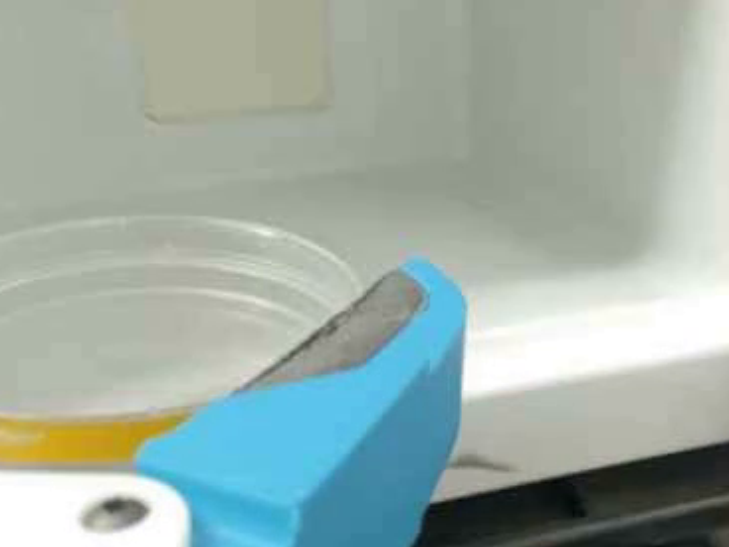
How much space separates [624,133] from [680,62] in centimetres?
4.7

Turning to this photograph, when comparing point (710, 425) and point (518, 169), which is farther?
point (518, 169)

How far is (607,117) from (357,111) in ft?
0.572

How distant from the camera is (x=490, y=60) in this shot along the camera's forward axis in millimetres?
458

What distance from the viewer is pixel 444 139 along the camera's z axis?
0.501m

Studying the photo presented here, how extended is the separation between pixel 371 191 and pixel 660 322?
21.3 centimetres

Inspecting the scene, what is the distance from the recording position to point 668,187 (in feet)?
1.034

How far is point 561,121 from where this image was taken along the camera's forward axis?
39.2cm

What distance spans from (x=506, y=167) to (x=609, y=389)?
209 millimetres

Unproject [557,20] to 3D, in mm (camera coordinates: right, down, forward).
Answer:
(85, -111, 383)

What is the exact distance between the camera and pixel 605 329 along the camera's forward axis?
0.901ft

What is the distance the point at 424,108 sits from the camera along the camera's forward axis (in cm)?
49.5

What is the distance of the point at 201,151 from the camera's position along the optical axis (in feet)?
1.600

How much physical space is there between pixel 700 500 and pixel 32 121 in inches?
14.42

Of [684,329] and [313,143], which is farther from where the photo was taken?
[313,143]

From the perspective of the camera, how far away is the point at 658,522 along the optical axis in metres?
0.268

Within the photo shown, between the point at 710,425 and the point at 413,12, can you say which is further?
the point at 413,12

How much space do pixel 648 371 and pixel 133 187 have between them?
31.4 centimetres

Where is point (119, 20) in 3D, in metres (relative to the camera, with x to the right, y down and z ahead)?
(-0.126, -0.130, 0.458)

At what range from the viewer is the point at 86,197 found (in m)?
0.483

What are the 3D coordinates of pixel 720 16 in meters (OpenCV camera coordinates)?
(0.113, -0.081, 0.274)
